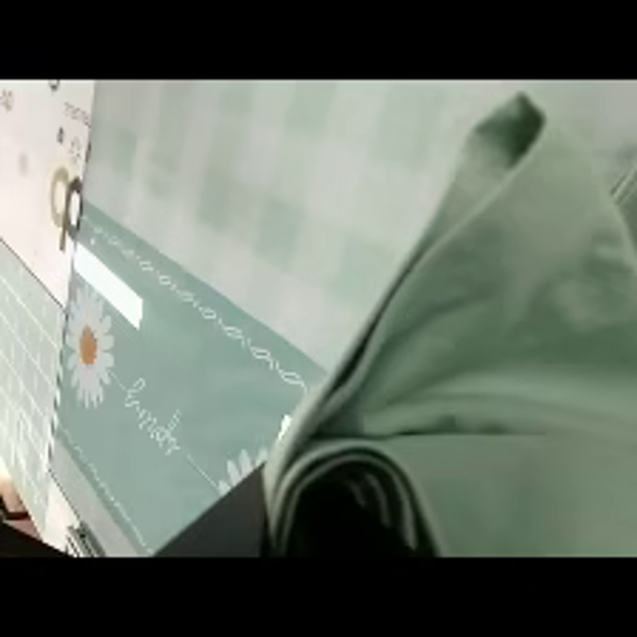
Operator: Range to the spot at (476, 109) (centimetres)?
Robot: 28.7 cm
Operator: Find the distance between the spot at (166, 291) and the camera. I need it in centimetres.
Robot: 53.6 cm
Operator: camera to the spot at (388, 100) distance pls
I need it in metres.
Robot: 0.328 m
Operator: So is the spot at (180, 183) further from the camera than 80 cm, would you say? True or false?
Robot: false
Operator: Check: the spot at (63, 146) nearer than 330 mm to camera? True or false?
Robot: false
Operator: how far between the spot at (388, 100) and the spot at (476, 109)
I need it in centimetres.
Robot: 5.6 cm
